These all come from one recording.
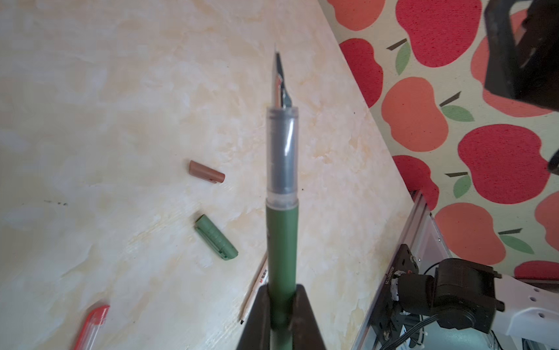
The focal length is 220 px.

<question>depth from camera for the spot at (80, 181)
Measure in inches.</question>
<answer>Close to 7.6 inches.</answer>
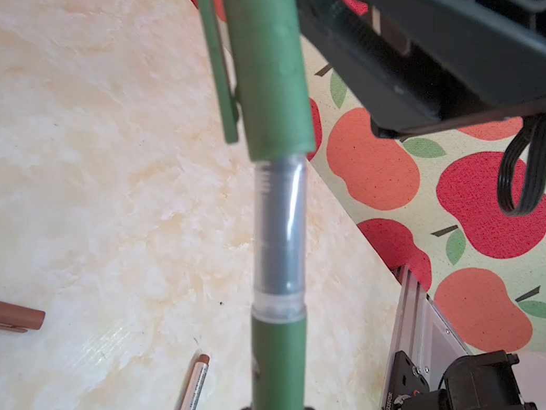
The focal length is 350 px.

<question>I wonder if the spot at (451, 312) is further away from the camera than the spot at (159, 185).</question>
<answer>Yep.</answer>
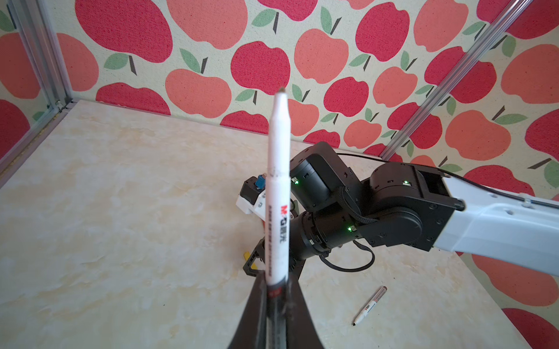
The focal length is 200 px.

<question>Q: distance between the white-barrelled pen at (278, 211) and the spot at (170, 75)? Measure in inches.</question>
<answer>~24.1 inches</answer>
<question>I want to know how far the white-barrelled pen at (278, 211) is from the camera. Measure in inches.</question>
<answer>3.0 inches, roughly.</answer>
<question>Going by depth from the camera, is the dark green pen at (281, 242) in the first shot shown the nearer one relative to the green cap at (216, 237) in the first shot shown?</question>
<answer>Yep.</answer>
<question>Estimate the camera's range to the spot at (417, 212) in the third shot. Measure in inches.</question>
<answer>It's roughly 6.6 inches from the lens.</answer>
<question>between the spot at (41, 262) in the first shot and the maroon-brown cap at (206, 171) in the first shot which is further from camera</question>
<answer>The maroon-brown cap at (206, 171) in the first shot, I'd say.</answer>
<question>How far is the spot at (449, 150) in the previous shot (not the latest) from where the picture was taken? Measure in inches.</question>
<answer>22.9 inches from the camera.</answer>
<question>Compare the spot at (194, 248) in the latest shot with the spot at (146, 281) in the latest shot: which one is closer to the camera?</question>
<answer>The spot at (146, 281) in the latest shot, it seems.</answer>
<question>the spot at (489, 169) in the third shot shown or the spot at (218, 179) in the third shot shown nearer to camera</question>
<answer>The spot at (218, 179) in the third shot shown, by the look of it.</answer>
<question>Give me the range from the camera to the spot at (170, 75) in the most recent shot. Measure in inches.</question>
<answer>It's about 21.4 inches away.</answer>
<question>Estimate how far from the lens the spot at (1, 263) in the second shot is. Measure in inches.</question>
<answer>Depth: 9.0 inches.</answer>
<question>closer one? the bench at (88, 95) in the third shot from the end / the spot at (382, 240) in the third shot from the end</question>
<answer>The bench at (88, 95) in the third shot from the end, I think.</answer>
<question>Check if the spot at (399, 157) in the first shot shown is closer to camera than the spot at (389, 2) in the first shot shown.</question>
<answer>Nope.</answer>
